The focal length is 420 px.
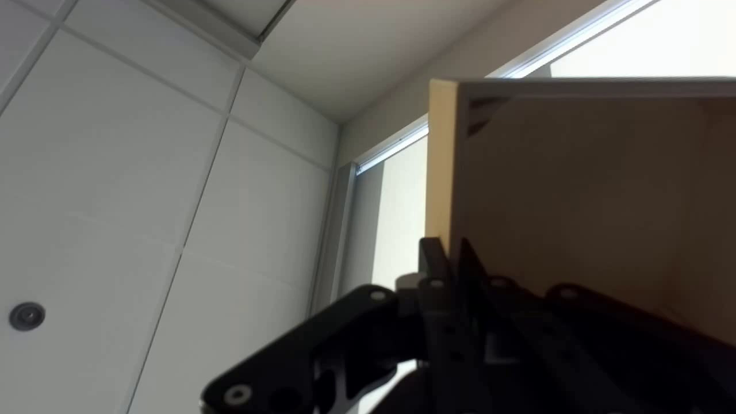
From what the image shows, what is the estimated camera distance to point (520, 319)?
0.101 m

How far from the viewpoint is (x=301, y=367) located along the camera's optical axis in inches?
3.58

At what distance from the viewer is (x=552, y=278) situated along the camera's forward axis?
0.226 m

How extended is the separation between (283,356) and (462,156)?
0.086m

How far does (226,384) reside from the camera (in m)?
0.087

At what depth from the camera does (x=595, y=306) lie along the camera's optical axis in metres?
0.113

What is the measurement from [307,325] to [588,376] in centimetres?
6.2

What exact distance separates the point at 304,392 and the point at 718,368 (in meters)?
0.089

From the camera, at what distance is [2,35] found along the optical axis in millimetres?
1163

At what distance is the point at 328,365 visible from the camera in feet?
0.320

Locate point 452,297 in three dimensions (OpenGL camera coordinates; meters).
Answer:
(0.023, -0.025, -0.120)

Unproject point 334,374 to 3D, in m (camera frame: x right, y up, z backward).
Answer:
(-0.009, -0.039, -0.100)

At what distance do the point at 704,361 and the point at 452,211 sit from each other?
77 millimetres

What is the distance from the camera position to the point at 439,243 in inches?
6.20

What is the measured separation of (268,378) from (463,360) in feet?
0.133

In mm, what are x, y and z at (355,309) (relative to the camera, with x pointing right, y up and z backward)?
(-4, -26, -112)

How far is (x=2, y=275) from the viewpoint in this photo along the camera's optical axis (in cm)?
102.8

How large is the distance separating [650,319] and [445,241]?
0.064m
